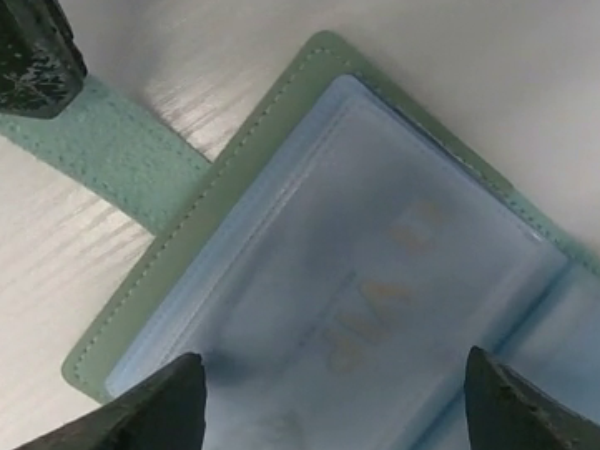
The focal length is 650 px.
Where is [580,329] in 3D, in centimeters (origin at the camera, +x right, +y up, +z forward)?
(6.8, -2.5, 15.1)

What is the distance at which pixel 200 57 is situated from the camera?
0.501ft

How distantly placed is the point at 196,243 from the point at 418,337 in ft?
0.186

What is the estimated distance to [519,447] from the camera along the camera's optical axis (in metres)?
0.099

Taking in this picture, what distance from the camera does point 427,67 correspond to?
0.152 metres

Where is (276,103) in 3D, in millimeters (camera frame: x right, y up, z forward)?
(-5, 28, 153)

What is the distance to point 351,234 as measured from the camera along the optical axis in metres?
0.150

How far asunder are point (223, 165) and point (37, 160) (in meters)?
0.043

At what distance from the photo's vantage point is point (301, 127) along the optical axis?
5.95 inches

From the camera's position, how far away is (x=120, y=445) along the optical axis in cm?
9.1

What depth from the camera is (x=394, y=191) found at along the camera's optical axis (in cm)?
14.9

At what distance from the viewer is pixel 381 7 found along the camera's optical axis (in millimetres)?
151

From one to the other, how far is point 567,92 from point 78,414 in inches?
5.67

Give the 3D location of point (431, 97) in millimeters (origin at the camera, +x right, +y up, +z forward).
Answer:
(31, 30, 153)

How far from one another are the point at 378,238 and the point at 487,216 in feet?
0.086

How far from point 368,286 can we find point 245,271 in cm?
2.9

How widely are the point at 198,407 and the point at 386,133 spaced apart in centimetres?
7.3

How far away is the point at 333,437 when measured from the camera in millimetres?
155
